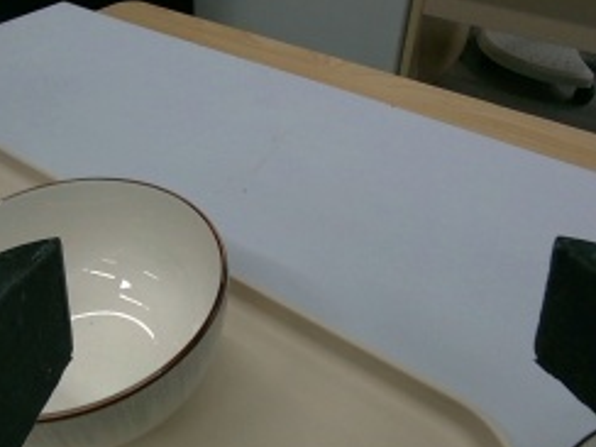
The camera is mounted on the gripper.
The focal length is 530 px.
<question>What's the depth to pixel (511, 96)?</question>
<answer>1.739 meters or so.</answer>
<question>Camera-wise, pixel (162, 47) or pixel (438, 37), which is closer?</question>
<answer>The closer one is pixel (162, 47).</answer>
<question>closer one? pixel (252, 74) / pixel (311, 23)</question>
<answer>Looks like pixel (252, 74).</answer>
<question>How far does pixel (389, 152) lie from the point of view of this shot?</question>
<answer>Roughly 0.378 meters from the viewpoint.</answer>
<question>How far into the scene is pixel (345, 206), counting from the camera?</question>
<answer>Roughly 0.329 meters from the viewpoint.</answer>
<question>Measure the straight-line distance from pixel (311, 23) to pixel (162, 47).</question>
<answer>Straight line: 1.140 meters.</answer>
